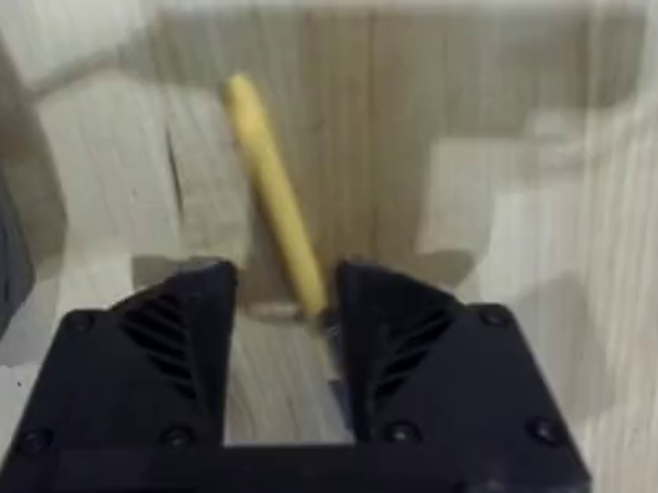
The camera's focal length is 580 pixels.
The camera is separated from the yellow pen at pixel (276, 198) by 0.192 metres.
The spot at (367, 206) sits 0.200 metres from the camera.
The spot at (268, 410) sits 0.225 metres from the camera.
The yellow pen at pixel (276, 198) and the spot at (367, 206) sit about 0.032 metres from each other.
